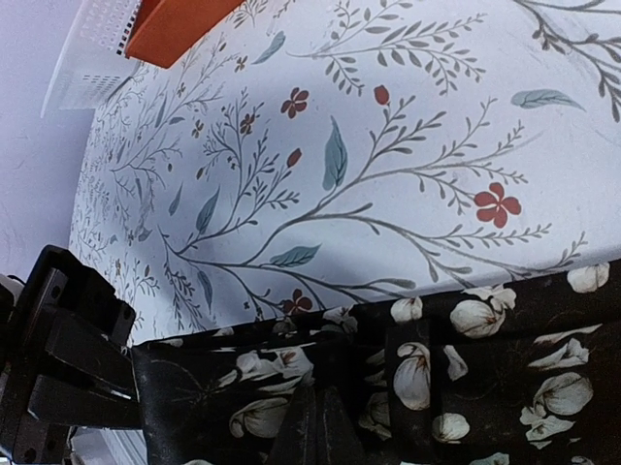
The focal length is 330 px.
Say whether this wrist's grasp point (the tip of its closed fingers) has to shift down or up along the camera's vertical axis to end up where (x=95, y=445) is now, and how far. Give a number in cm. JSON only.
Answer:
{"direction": "down", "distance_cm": 28.4}

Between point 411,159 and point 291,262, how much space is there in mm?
67

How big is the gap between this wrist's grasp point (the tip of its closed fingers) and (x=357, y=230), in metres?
0.06

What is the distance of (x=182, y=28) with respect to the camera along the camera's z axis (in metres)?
0.22

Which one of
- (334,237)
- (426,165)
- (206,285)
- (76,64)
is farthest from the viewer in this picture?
(76,64)

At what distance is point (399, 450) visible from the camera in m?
0.08

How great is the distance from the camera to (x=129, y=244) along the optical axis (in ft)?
0.91

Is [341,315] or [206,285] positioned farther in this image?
[206,285]

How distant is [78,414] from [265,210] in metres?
0.12

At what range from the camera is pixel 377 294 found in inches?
4.54

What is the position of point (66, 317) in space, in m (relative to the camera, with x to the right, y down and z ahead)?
(-0.098, 0.035, 0.104)

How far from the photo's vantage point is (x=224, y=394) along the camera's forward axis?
0.09m

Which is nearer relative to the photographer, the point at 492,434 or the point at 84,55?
the point at 492,434

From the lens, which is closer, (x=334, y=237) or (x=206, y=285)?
(x=334, y=237)

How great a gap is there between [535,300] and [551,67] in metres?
0.07

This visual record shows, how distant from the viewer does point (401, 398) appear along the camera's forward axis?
0.09m

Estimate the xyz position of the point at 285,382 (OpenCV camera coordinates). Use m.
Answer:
(-0.008, 0.044, 0.089)

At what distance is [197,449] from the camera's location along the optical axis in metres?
0.08

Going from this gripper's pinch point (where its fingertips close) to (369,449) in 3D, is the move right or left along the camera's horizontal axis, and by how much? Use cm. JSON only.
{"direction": "right", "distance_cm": 1.8}

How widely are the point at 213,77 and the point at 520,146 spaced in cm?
19.9

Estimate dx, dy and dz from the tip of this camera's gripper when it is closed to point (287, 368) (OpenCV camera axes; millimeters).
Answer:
(-8, -12, -3)

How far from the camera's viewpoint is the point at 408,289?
0.11 m

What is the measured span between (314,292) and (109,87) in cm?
43.7

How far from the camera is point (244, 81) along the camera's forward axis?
184 mm

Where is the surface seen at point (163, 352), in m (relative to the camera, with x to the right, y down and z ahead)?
(-0.044, 0.036, 0.086)

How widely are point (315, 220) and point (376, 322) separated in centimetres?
5.0

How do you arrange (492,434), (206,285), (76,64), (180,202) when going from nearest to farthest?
(492,434)
(206,285)
(180,202)
(76,64)
